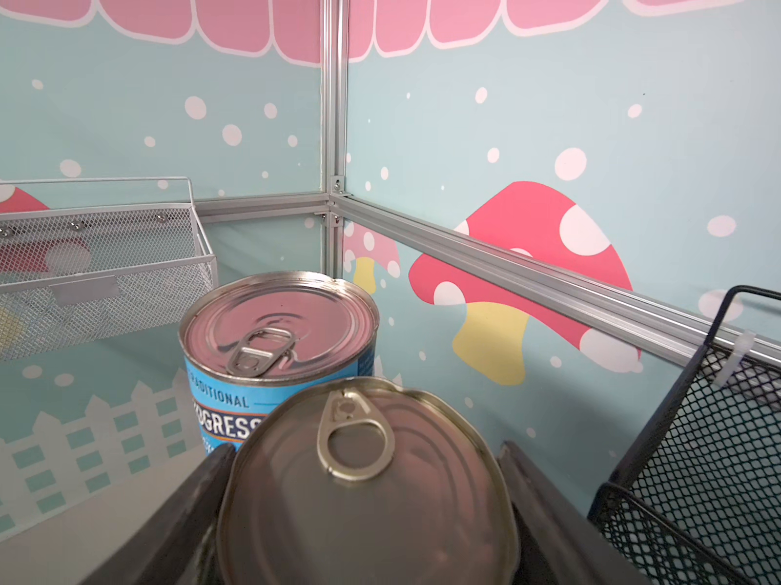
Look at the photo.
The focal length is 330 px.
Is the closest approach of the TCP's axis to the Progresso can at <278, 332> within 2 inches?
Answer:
yes
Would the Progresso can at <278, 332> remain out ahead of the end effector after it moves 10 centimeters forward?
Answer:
no
